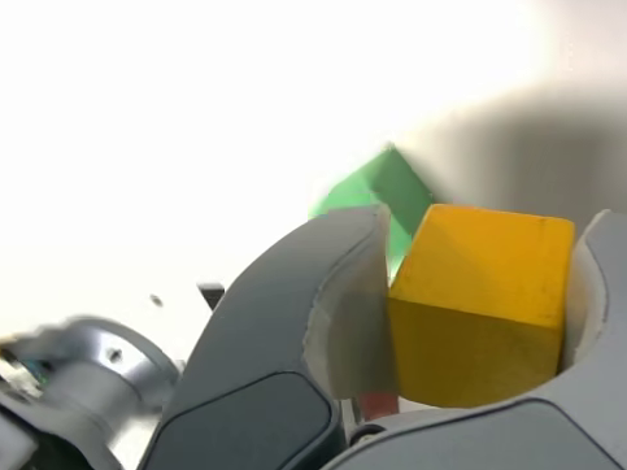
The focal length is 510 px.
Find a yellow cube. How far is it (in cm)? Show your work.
Location: (475, 295)
Opposite edges: (388, 298), (562, 319)
Size in the image = sqrt((562 - 388)**2 + (319 - 298)**2) = 175 px
Physical size ~ 3.5 cm
Distance from the camera = focal length * physical size / size in the image = 510 * 3.5 / 175 = 10.2 cm
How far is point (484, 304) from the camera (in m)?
0.102
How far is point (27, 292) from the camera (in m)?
0.378
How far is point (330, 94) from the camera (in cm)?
22.7
